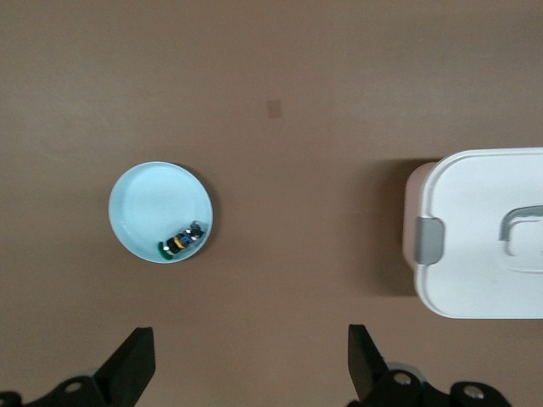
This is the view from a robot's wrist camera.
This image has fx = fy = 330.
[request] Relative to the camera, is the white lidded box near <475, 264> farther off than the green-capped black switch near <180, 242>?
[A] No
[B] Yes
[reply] [A] No
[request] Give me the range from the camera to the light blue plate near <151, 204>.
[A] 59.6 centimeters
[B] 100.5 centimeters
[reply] [A] 59.6 centimeters
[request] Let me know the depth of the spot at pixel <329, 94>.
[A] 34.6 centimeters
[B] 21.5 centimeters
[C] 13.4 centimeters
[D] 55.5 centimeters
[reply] [D] 55.5 centimeters
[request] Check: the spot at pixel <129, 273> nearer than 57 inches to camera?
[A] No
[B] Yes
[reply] [B] Yes
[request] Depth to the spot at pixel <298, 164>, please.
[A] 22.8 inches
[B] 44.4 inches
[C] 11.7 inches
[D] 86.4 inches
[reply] [A] 22.8 inches
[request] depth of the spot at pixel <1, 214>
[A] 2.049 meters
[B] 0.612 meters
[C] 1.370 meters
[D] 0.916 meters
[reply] [B] 0.612 meters
